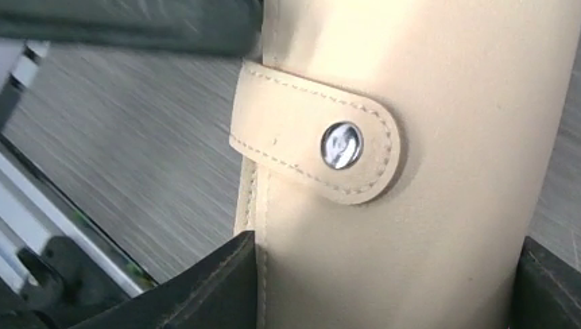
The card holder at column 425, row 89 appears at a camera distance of 112 mm.
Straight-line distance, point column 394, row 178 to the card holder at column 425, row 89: 19 mm.
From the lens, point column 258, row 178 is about 132 mm away.
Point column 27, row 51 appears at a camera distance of 584 mm.
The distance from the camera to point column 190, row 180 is 431 mm.
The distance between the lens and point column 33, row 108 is 532 mm.
